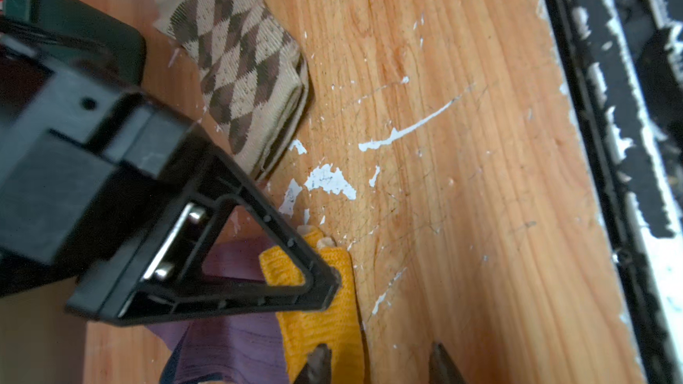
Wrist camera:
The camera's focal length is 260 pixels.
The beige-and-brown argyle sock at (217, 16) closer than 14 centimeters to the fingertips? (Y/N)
N

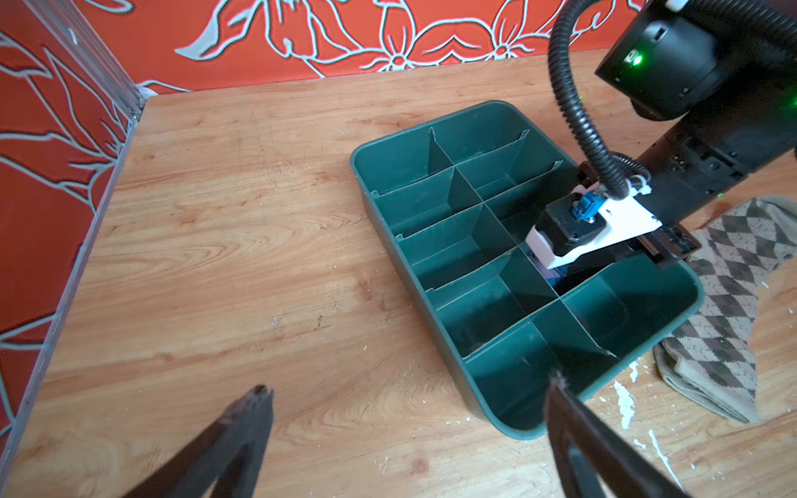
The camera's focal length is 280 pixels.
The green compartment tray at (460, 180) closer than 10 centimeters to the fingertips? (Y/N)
N

